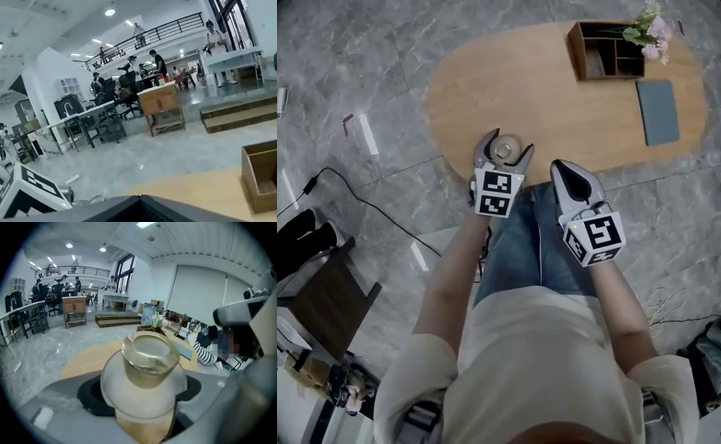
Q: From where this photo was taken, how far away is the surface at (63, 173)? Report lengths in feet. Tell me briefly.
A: 6.3 feet.
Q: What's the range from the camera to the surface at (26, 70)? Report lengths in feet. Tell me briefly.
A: 10.9 feet.
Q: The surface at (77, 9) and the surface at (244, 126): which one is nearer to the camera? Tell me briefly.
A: Going with the surface at (244, 126).
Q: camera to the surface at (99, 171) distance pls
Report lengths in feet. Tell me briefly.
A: Roughly 5.4 feet from the viewpoint.
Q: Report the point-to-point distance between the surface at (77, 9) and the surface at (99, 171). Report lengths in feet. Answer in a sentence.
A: That's roughly 9.6 feet.
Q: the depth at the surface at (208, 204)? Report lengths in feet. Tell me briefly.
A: Estimated at 1.0 feet.
